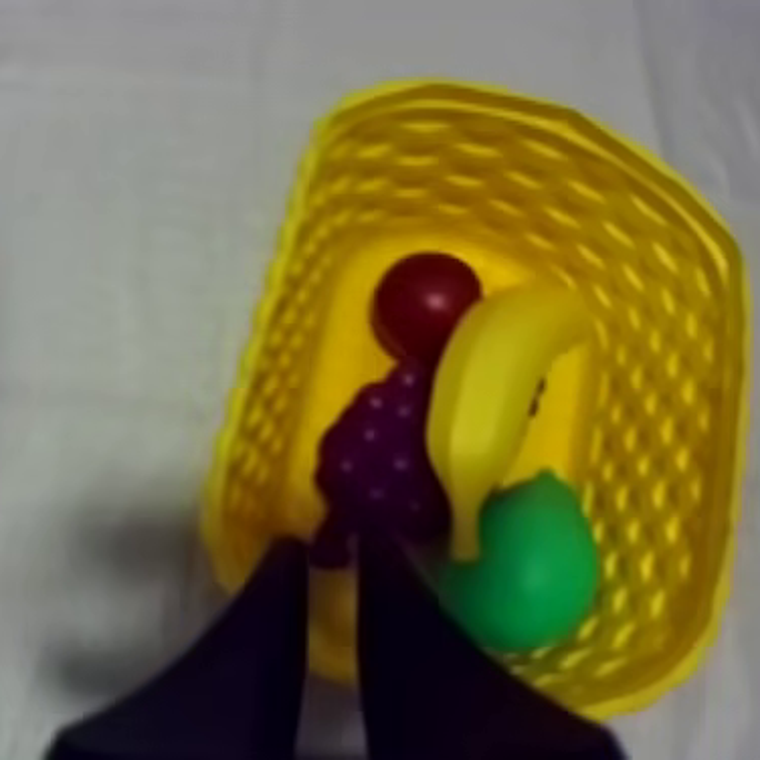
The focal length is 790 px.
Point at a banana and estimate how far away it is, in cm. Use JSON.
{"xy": [528, 322], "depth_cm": 28.7}
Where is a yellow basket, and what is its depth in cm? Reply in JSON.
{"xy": [471, 172], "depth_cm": 32.4}
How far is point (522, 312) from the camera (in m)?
0.289
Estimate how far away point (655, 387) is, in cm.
32.0
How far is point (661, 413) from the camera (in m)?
0.312
